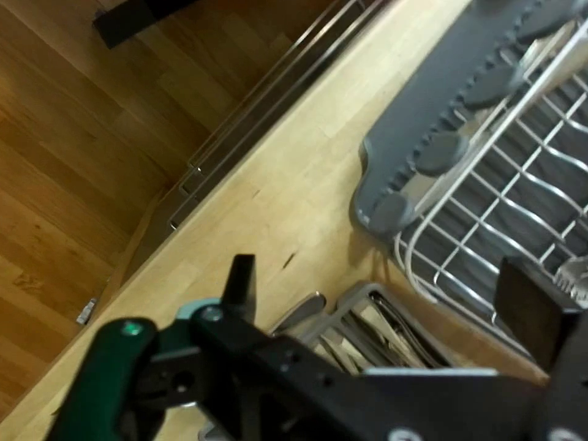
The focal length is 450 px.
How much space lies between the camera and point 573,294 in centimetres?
49.7

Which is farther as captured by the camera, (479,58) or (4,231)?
(4,231)

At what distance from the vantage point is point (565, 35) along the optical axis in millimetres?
347

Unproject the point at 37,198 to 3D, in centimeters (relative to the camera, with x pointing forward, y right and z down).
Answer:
(133.1, -76.3, -6.7)

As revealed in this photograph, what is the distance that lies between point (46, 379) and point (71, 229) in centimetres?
100.6

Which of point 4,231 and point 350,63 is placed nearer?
point 350,63

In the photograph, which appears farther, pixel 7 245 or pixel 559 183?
pixel 7 245

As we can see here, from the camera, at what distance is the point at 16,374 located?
150.5 cm

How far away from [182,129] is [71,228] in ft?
1.511

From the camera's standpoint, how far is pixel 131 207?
1.380 m

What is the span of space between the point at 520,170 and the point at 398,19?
0.190 metres

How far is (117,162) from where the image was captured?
4.370 feet

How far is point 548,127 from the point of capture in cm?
44.7

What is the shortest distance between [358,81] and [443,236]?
176 millimetres

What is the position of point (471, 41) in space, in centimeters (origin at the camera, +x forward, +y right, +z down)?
(41.5, 16.3, -16.4)

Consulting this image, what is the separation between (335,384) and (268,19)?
1.330 metres

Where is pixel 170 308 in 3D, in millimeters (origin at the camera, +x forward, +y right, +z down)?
(472, -130, 93)

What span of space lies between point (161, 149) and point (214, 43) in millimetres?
341

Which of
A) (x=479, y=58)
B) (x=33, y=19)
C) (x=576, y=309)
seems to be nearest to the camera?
(x=576, y=309)

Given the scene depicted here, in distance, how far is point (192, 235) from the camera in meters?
0.451

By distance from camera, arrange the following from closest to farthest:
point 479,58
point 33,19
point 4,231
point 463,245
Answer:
point 479,58
point 463,245
point 33,19
point 4,231

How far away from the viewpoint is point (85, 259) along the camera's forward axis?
1411mm

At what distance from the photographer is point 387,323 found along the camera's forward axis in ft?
1.609
